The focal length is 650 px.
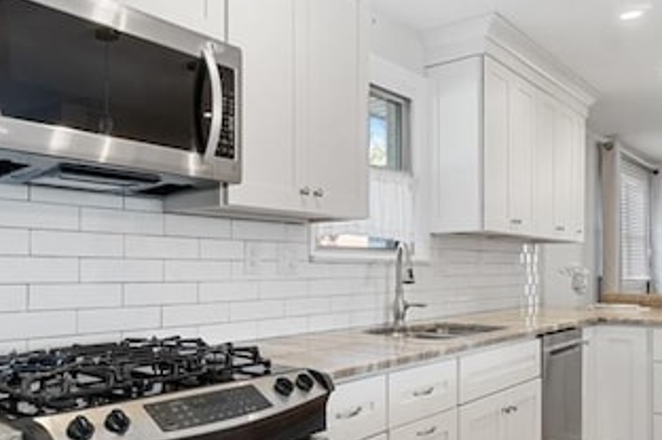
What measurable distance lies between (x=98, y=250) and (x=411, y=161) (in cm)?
201

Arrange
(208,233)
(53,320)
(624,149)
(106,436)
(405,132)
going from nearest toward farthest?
1. (106,436)
2. (53,320)
3. (208,233)
4. (405,132)
5. (624,149)

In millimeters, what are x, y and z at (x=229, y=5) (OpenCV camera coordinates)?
(-312, -644, 1981)

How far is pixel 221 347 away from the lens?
1850mm

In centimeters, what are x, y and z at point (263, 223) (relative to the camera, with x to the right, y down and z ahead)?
(-27, 2, 249)

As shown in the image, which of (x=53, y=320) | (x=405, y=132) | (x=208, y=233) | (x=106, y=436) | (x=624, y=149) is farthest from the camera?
(x=624, y=149)

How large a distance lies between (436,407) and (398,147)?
5.25 feet

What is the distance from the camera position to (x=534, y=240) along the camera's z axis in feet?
14.1

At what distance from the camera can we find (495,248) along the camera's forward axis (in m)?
4.36

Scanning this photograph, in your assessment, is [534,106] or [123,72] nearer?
[123,72]

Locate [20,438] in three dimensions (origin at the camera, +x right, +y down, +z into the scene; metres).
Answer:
(-0.53, 0.38, 1.05)

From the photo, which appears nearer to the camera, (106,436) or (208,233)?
(106,436)

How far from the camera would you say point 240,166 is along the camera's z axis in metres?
1.89

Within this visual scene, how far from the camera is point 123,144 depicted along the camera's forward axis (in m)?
1.57

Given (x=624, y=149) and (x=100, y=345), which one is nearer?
(x=100, y=345)

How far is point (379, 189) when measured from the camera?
326 centimetres

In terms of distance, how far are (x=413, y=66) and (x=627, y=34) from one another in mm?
1185

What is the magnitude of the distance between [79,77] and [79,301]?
675mm

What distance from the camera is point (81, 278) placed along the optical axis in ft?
6.05

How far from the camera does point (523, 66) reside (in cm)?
391

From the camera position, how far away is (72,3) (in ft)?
4.88

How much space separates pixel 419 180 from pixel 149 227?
1.84 meters

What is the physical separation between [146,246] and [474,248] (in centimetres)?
252
